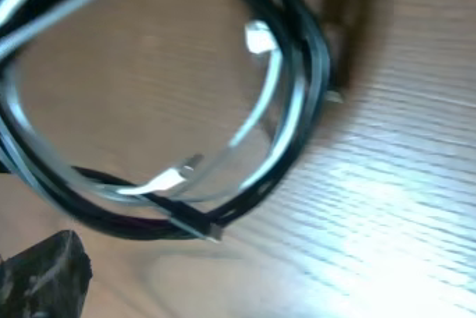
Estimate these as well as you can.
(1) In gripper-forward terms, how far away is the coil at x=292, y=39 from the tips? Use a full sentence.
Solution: The axial distance from the jaws to the coil at x=292, y=39 is 10.0 cm.
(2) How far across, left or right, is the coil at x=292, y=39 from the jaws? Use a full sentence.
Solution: The left-right offset of the coil at x=292, y=39 with respect to the end effector is 0.4 cm left.
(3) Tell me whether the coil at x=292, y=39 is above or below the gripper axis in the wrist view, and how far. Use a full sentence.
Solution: The TCP, moving up or down in the tool frame to center on the coil at x=292, y=39, needs to go 2.1 cm up.
